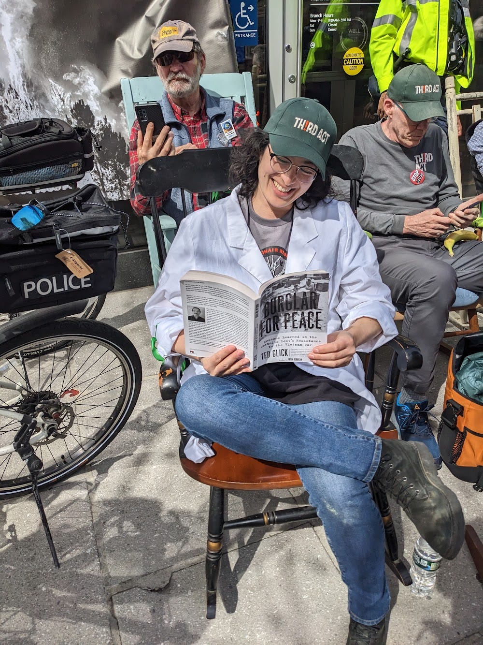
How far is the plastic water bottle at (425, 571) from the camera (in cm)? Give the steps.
Edge pixels: (426, 541), (414, 594)
Real span ≈ 18.6 cm
Span in the image = sqrt((426 - 414)^2 + (594 - 541)^2) = 54 px
Focal length ≈ 490 px
Distance from the camera = focal length * real span / span in the image = 490 * 18.6 / 54 = 168.8 cm
